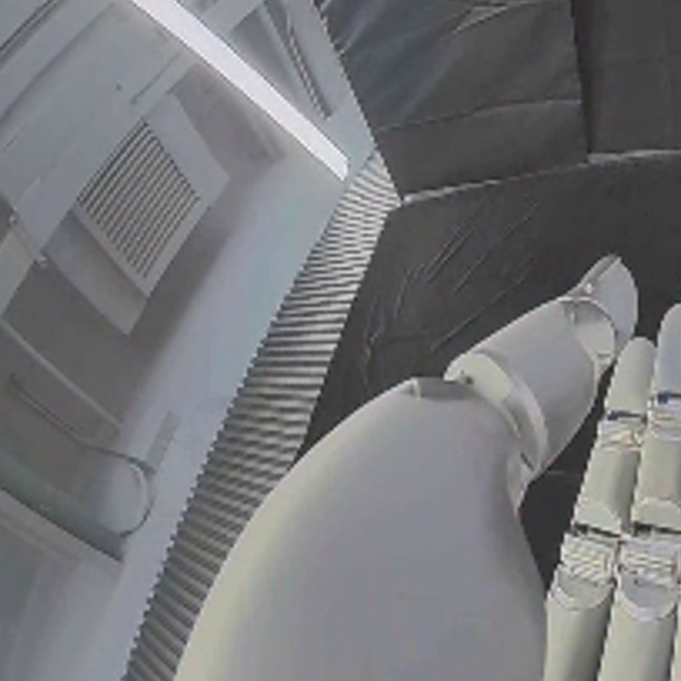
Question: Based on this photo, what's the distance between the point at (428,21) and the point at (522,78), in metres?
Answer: 0.300

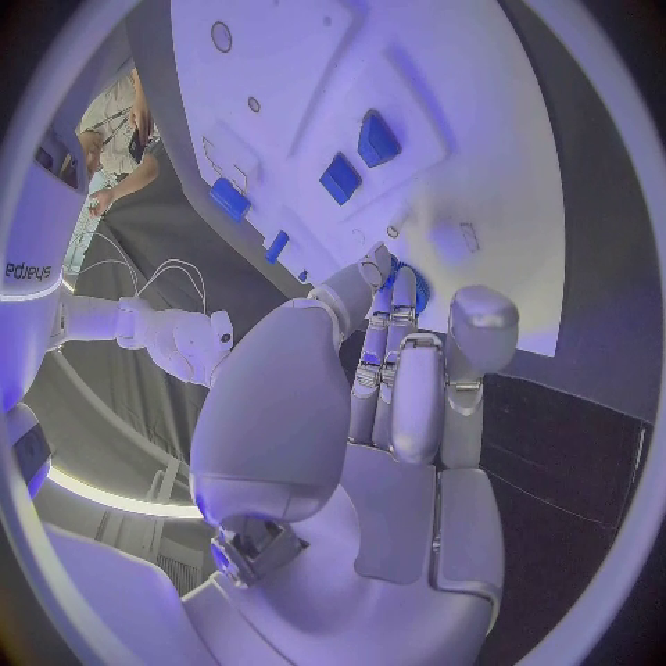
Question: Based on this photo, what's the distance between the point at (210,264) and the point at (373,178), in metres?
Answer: 1.320

